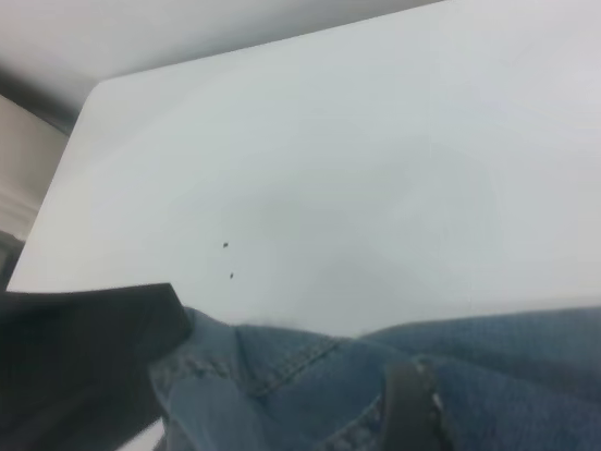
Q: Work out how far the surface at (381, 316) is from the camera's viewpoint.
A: 307 millimetres
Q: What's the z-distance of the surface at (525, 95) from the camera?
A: 293 millimetres
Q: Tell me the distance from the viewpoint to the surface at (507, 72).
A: 304 millimetres
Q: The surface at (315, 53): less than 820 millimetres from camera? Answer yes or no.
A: yes
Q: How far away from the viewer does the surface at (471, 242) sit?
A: 285 millimetres
